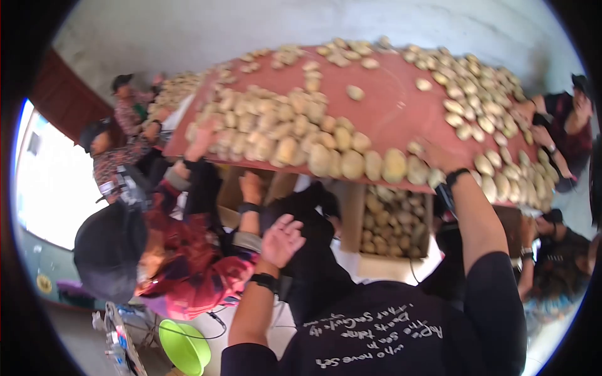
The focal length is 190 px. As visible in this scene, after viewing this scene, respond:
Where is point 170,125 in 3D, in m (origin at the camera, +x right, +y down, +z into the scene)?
(-0.933, -0.387, 0.989)

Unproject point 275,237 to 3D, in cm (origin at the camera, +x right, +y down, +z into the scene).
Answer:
(-8.9, 13.7, 46.8)

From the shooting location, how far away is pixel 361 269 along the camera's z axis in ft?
2.20

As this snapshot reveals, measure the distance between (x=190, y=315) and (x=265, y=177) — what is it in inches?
35.37

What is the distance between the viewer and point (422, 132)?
1.863ft

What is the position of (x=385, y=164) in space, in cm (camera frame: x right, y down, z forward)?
(21.4, -5.6, 52.2)

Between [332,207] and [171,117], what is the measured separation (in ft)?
4.04

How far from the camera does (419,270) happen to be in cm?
58.2

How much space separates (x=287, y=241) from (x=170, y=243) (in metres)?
0.34

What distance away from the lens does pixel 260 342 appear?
28.3cm

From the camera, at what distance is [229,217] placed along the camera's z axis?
0.98 meters

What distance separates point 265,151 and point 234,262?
0.34 m

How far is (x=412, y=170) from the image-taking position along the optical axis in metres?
0.50

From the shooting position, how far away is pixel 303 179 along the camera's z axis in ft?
3.10

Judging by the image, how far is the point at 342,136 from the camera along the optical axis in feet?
1.92

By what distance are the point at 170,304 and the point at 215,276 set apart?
152 millimetres

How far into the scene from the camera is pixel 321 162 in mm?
544
